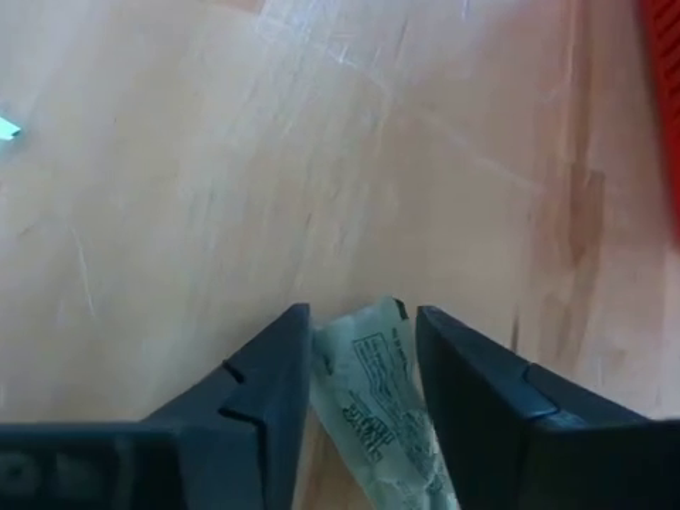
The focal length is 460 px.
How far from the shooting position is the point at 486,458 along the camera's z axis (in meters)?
0.07

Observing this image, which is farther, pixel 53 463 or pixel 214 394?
pixel 214 394

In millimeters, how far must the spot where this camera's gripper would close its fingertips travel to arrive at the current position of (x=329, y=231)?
26

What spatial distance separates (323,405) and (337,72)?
0.271 feet

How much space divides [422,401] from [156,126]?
8.8cm

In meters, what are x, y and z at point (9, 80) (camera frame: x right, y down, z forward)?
(-0.077, -0.040, 0.104)

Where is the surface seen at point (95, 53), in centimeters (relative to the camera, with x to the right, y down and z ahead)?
(-5.9, -4.9, 10.9)

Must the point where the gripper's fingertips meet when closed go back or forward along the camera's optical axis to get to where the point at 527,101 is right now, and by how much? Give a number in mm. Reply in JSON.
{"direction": "forward", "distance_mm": 20}

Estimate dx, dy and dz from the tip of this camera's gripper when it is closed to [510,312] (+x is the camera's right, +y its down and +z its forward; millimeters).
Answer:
(34, -4, 5)

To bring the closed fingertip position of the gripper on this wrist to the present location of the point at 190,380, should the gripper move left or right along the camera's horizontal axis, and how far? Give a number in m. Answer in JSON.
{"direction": "left", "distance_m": 0.039}

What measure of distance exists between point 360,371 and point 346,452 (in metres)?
0.02

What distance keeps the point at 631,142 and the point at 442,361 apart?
9.3cm

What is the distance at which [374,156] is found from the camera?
0.12 meters

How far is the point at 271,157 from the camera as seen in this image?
0.11 m

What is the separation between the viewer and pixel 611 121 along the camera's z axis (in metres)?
0.13

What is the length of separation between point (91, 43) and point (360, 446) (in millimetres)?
113

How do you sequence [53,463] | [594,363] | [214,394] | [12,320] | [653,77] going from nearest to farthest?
[53,463] → [214,394] → [12,320] → [594,363] → [653,77]

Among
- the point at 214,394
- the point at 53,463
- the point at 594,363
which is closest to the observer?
the point at 53,463

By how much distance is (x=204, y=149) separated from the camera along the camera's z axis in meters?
0.11

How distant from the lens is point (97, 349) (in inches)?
3.73

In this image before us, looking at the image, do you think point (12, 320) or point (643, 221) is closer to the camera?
point (12, 320)

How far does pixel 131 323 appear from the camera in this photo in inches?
3.83

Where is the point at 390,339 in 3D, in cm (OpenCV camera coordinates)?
(1.1, 1.9, 10.5)

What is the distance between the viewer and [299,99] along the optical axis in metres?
0.12

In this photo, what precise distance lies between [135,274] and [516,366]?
79 mm

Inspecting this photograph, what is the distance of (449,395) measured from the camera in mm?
86

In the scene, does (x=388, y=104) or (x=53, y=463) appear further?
(x=388, y=104)
